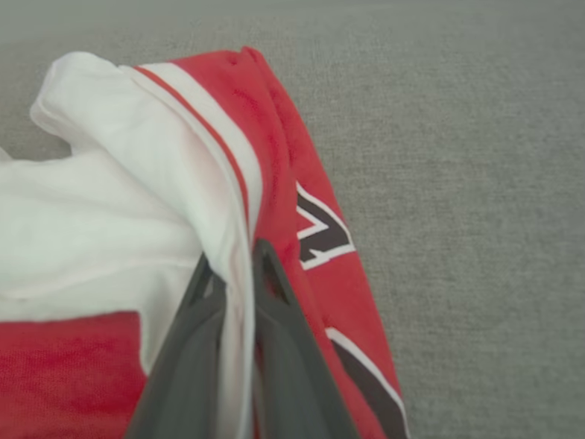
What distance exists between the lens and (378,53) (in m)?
0.171

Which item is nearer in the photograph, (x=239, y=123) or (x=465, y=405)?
(x=465, y=405)

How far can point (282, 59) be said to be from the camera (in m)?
0.173

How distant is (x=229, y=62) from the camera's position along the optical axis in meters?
0.144

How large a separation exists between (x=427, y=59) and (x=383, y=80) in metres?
0.023

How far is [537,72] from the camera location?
16.0 centimetres

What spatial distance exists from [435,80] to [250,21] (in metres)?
0.101

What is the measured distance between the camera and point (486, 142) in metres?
0.141

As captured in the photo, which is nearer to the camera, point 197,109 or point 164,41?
point 197,109

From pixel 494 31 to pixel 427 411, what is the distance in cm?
16.7

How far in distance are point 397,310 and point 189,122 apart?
88 mm

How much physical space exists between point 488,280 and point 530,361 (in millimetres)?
24

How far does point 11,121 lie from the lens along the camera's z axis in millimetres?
170

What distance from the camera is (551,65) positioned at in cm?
16.2

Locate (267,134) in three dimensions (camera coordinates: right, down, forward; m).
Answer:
(-0.009, -0.030, 0.130)

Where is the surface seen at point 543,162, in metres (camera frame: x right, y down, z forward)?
(0.086, -0.020, 0.135)

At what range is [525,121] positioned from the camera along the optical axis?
145 millimetres

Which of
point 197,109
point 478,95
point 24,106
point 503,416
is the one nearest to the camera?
point 503,416

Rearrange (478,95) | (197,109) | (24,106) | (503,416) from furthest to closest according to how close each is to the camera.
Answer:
1. (24,106)
2. (478,95)
3. (197,109)
4. (503,416)

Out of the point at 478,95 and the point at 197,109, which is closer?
the point at 197,109

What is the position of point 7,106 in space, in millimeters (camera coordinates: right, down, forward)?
(-150, -60, 176)

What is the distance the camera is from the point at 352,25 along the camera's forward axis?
0.606ft

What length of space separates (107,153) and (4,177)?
1.41 inches
